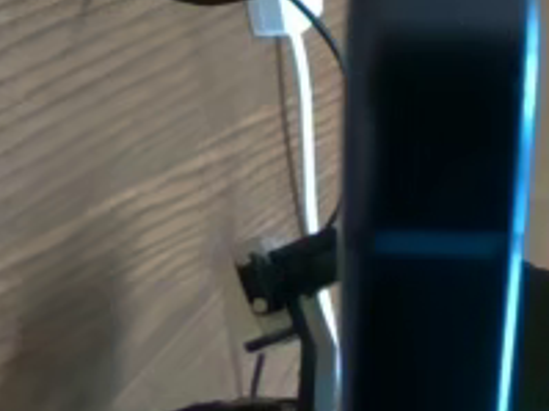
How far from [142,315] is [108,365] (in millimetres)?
32

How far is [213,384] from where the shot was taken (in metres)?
0.502

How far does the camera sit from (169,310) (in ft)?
1.532

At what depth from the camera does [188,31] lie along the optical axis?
0.480 metres

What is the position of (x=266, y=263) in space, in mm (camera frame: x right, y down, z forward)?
(-2, 22, 344)

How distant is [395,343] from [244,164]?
1.571 feet

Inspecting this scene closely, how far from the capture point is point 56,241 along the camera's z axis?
0.392 meters

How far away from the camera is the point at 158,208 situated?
0.456 metres

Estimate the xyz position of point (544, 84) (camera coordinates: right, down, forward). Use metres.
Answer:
(0.282, -0.126, 0.904)

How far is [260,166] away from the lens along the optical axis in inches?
21.59

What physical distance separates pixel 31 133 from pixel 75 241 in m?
0.053

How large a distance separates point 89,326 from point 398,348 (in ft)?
1.213

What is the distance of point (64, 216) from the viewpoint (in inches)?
15.65

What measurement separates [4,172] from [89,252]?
0.062 metres

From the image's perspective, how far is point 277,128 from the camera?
0.566 metres

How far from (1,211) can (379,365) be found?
1.083ft

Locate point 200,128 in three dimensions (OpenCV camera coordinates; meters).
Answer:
(-0.039, -0.042, 0.489)

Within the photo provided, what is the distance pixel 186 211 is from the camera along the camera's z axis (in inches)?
18.86
